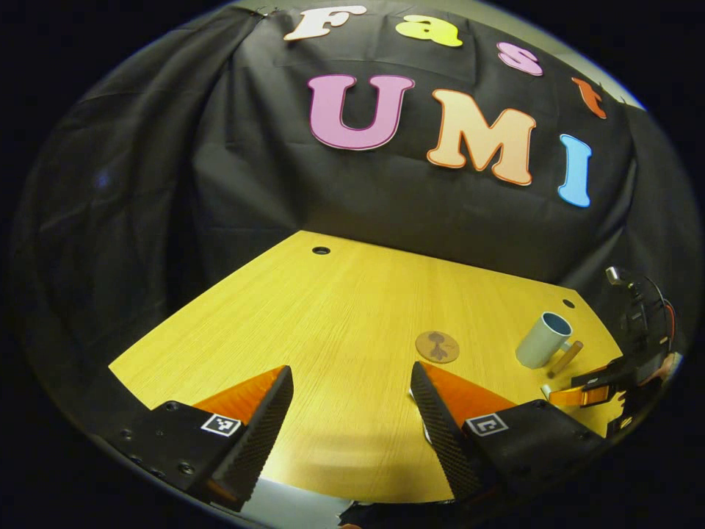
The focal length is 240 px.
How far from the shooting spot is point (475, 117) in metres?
0.495

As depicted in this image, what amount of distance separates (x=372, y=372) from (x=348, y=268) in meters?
0.341

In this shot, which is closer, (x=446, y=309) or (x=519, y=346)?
(x=519, y=346)

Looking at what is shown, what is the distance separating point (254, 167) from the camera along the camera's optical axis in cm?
66.5

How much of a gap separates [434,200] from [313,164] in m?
0.390

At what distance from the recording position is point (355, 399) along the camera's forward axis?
268 millimetres

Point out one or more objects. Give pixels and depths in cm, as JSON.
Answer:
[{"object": "desk", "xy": [340, 308], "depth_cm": 45.4}, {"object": "cup", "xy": [544, 339], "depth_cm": 28.7}, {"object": "coaster", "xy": [437, 347], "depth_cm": 38.1}]

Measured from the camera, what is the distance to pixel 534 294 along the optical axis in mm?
602

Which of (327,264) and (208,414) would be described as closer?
(208,414)

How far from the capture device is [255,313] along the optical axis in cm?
40.1

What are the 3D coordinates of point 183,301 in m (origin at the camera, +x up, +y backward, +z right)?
(-0.156, -0.723, -0.646)

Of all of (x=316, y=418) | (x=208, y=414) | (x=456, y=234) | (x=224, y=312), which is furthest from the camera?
(x=456, y=234)

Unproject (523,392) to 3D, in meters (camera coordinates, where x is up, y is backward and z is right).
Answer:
(-0.252, -0.269, 0.298)

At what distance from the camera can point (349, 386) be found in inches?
11.35

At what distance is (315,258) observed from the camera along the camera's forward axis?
63.4 cm

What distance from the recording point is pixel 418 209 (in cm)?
68.1

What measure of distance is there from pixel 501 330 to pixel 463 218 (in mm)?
401

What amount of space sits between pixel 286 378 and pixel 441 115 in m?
0.756
